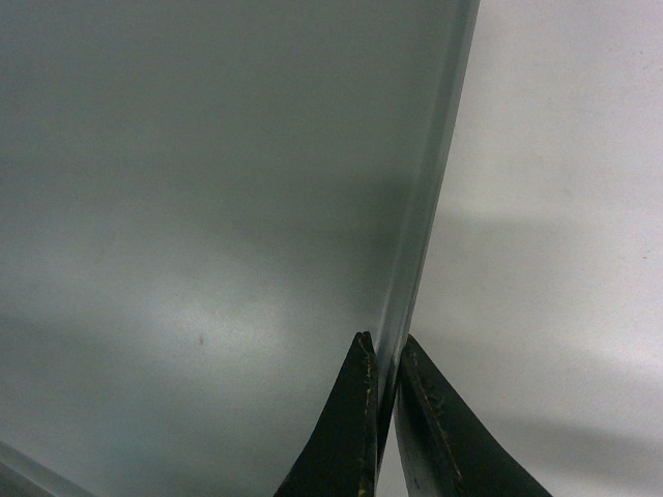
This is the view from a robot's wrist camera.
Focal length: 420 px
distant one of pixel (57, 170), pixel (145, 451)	pixel (57, 170)
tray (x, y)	(207, 155)
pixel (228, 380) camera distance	12 centimetres
